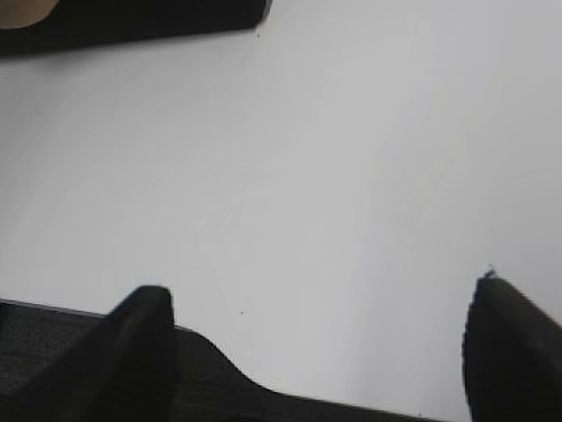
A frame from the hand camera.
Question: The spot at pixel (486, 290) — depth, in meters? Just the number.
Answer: 0.11

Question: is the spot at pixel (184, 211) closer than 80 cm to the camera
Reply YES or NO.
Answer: YES

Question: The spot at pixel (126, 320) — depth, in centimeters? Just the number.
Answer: 10

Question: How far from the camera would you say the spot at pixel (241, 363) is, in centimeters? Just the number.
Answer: 33

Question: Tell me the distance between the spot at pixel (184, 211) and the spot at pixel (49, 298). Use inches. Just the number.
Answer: 3

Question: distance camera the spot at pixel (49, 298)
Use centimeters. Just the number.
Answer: 37

